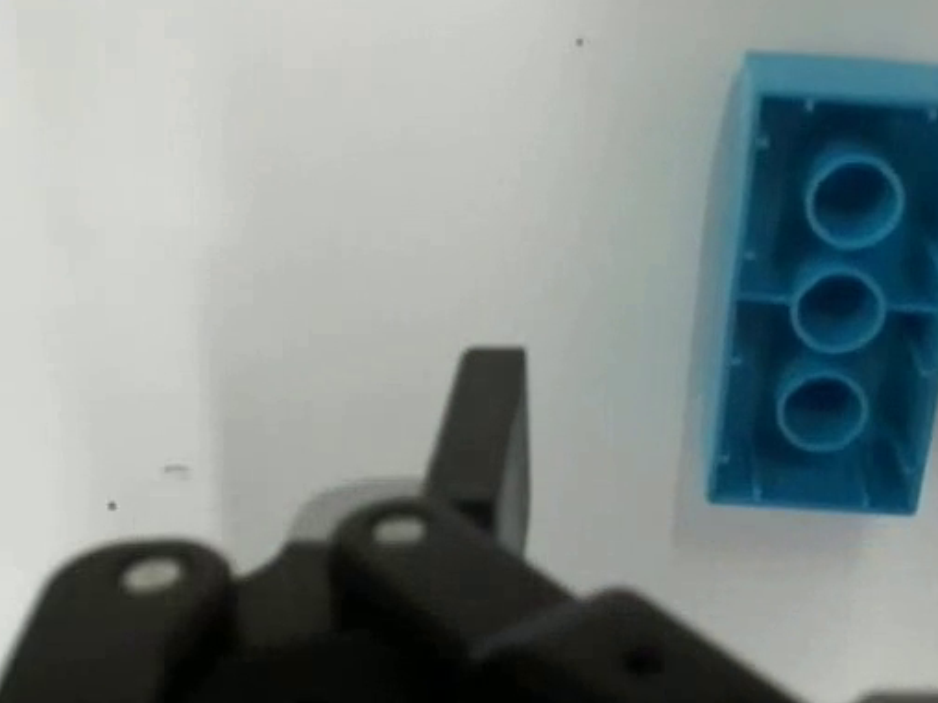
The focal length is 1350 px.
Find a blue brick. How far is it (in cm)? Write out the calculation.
Pixel: (831, 467)
Endpoints: (792, 508), (871, 60)
Span in the image = sqrt((871 - 792)^2 + (508 - 60)^2) = 455 px
True span: about 6.8 cm
Depth = focal length * true span / span in the image = 1350 * 6.8 / 455 = 20.2 cm
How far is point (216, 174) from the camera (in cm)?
21.3
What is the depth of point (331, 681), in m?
0.113
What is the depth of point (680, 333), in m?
0.221
